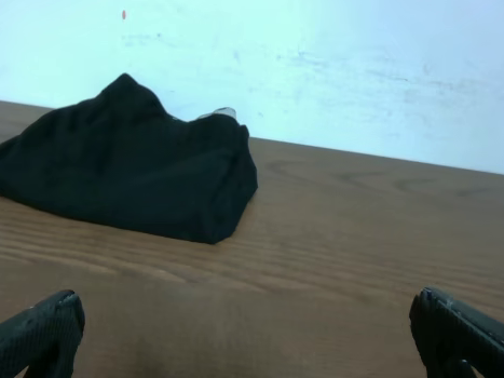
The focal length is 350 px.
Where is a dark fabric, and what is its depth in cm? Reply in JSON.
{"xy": [124, 167], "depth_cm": 41.9}
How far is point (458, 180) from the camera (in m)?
0.601
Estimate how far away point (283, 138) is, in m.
0.626
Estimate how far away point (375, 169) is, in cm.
59.2
